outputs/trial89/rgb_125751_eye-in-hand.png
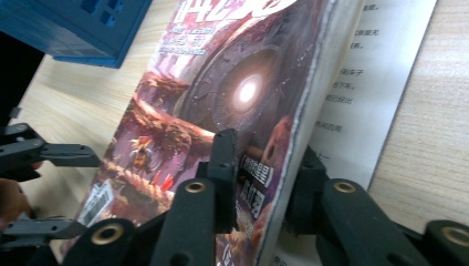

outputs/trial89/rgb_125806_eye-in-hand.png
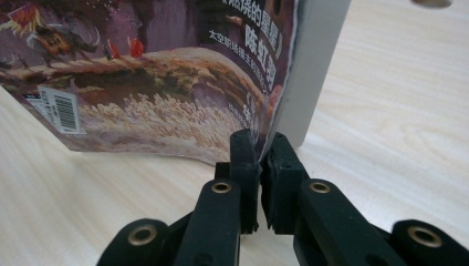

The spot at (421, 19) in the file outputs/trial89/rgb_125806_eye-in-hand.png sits 299 millimeters from the camera.
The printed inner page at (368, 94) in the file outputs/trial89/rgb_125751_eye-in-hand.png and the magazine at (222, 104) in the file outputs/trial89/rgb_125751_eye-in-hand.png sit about 69 millimeters from each other.
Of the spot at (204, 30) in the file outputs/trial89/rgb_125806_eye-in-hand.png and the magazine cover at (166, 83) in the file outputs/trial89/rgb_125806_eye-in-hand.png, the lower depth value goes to the spot at (204, 30) in the file outputs/trial89/rgb_125806_eye-in-hand.png.
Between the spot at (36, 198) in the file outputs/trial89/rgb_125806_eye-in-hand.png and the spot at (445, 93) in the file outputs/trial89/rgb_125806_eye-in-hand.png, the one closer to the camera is the spot at (36, 198) in the file outputs/trial89/rgb_125806_eye-in-hand.png.
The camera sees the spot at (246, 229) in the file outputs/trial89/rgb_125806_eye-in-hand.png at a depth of 81 millimeters.
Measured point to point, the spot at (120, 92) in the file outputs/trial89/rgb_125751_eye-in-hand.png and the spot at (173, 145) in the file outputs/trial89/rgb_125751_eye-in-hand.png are 126 millimeters apart.
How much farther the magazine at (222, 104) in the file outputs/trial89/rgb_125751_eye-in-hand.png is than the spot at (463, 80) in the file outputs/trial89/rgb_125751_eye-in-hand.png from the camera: 39 millimeters.
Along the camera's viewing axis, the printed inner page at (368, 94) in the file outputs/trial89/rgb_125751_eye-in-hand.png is 105 millimeters out.
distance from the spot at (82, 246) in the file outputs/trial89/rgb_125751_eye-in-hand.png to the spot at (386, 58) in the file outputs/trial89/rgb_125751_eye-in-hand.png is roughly 127 millimeters
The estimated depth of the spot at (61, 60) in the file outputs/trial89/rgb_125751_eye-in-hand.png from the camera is 374 millimeters.
